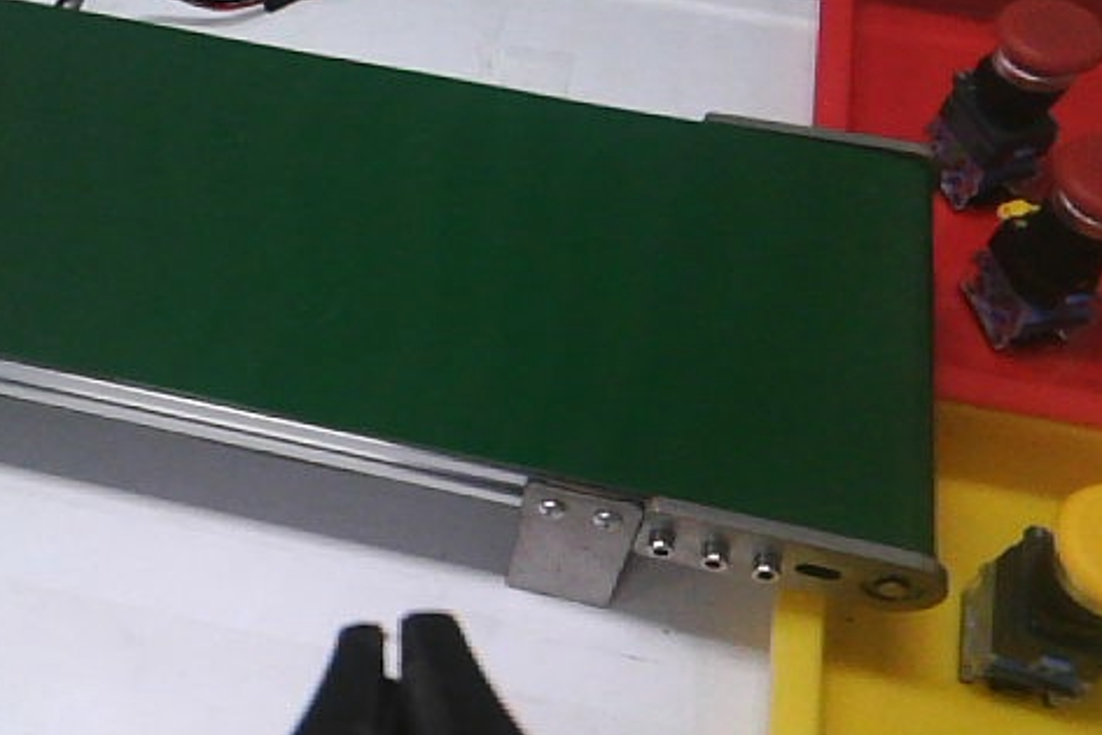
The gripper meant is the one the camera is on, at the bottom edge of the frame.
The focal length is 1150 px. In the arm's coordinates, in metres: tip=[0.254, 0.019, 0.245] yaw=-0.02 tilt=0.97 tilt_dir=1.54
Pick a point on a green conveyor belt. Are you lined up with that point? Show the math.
Green conveyor belt: pixel (549, 288)
Going straight down, the gripper lands: below the picture
Gap right in the picture ~ 0.046 m
Gap up in the picture ~ 0.190 m
Picture right, in the arm's axes = (cos(yaw), sin(yaw)) = (cos(-0.02), sin(-0.02)) = (1.000, -0.020)
Picture up, in the arm's axes = (-sin(yaw), cos(yaw)) = (0.020, 1.000)
Move = gap right * picture right + gap up * picture up = 0.046 * (1.000, -0.020) + 0.190 * (0.020, 1.000) = (0.050, 0.189) m
New position = tip + move = (0.254, 0.019) + (0.050, 0.189) = (0.304, 0.208) m
Length of the move = sqrt(0.050**2 + 0.189**2) = 0.196 m
Lined up (within 0.02 m)? 0.196 >= 0.02, so no
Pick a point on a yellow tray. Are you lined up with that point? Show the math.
Yellow tray: pixel (876, 719)
Going straight down, the gripper lands: below the picture
Gap right in the picture ~ 0.141 m
Gap up in the picture ~ 0.080 m
Picture right, in the arm's axes = (cos(yaw), sin(yaw)) = (cos(-0.02), sin(-0.02)) = (1.000, -0.020)
Picture up, in the arm's axes = (-sin(yaw), cos(yaw)) = (0.020, 1.000)
Move = gap right * picture right + gap up * picture up = 0.141 * (1.000, -0.020) + 0.080 * (0.020, 1.000) = (0.143, 0.077) m
New position = tip + move = (0.254, 0.019) + (0.143, 0.077) = (0.397, 0.096) m
Length of the move = sqrt(0.143**2 + 0.077**2) = 0.162 m
Lined up (within 0.02 m)? 0.162 >= 0.02, so no
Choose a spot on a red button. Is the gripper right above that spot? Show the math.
Red button: pixel (1047, 36)
Going straight down, the gripper lands: below the picture
Gap right in the picture ~ 0.226 m
Gap up in the picture ~ 0.293 m
Picture right, in the arm's axes = (cos(yaw), sin(yaw)) = (cos(-0.02), sin(-0.02)) = (1.000, -0.020)
Picture up, in the arm's axes = (-sin(yaw), cos(yaw)) = (0.020, 1.000)
Move = gap right * picture right + gap up * picture up = 0.226 * (1.000, -0.020) + 0.293 * (0.020, 1.000) = (0.232, 0.288) m
New position = tip + move = (0.254, 0.019) + (0.232, 0.288) = (0.486, 0.307) m
Length of the move = sqrt(0.232**2 + 0.288**2) = 0.370 m
Lined up (within 0.02 m)? 0.370 >= 0.02, so no
